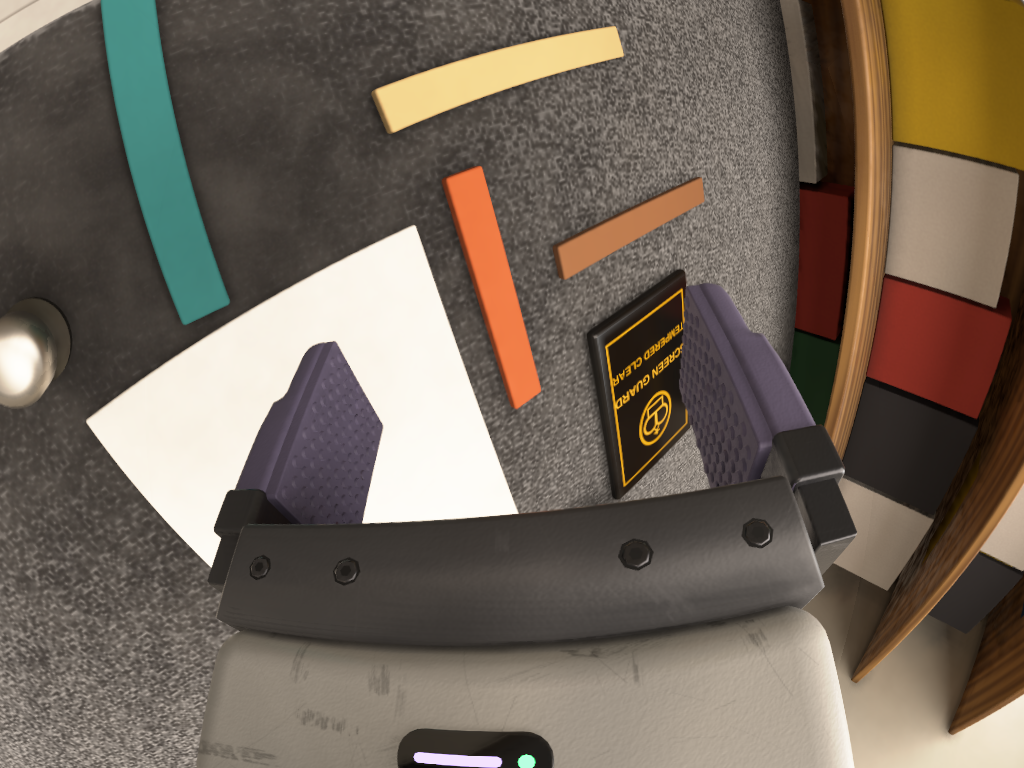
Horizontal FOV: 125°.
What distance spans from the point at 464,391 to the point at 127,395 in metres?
0.22

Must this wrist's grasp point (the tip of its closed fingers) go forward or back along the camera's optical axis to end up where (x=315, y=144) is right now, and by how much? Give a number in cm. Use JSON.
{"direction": "forward", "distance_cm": 7.9}

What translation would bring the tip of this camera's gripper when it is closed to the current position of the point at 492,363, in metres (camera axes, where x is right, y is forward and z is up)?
(-0.015, 0.208, 0.009)

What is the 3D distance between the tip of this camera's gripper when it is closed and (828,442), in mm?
84

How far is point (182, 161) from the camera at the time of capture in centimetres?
16.5

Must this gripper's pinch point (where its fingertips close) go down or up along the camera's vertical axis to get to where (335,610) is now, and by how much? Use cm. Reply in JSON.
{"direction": "down", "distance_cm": 3.9}

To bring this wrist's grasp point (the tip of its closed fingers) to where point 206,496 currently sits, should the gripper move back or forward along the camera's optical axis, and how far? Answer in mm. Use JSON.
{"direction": "forward", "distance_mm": 96}

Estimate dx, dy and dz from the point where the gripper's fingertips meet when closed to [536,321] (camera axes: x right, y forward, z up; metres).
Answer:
(0.018, 0.222, 0.042)

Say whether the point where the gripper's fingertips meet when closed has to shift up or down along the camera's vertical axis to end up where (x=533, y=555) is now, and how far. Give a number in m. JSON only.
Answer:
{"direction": "down", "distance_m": 0.030}

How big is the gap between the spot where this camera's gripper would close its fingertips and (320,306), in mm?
159

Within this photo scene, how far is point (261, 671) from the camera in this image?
5.3 cm

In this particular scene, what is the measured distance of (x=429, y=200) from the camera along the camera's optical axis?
26.5 centimetres

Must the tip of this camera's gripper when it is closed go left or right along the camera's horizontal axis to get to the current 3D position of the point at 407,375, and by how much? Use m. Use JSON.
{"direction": "left", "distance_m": 0.068}

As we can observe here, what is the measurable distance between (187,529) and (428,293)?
210 mm

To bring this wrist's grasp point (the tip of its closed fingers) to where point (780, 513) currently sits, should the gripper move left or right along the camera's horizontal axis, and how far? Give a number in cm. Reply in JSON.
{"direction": "right", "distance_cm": 3.8}

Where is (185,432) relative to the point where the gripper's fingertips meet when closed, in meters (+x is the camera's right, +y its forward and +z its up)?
(-0.178, 0.079, -0.032)

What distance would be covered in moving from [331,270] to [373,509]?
16.5 centimetres

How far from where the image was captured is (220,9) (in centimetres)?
14.8

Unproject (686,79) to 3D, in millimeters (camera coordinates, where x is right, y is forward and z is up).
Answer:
(174, 376, 304)

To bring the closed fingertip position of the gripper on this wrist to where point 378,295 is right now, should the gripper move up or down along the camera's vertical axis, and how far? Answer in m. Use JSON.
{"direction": "up", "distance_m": 0.046}
